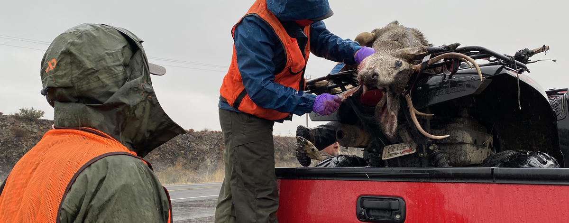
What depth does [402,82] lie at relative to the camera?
8.32ft

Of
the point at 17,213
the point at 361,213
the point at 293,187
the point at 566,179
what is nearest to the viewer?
the point at 17,213

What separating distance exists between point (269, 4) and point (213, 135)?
30851 mm

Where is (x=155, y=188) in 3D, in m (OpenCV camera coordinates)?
(-0.40, 0.24, 1.39)

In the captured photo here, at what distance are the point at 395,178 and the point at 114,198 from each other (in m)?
1.40

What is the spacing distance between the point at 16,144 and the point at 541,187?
26.8m

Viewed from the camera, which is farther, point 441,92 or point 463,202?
point 441,92

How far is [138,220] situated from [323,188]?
1.41 meters

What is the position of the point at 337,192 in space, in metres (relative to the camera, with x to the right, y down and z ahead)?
(0.28, 0.43, 2.42)

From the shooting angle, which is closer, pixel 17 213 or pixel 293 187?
pixel 17 213

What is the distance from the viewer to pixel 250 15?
2.60m

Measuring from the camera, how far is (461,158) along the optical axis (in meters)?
2.97

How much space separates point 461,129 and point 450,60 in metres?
0.66

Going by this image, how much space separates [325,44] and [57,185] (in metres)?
2.19

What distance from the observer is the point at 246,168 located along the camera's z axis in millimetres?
2543

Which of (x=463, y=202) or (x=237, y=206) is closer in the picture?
(x=463, y=202)

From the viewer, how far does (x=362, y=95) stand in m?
2.85

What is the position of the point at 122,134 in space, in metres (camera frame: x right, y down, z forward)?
(-0.54, 0.08, 1.51)

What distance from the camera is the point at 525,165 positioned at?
8.29ft

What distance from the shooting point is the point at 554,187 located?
1760mm

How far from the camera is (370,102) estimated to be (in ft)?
9.47

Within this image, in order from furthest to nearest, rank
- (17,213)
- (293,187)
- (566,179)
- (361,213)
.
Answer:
(293,187), (361,213), (566,179), (17,213)

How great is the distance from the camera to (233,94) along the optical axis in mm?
2648
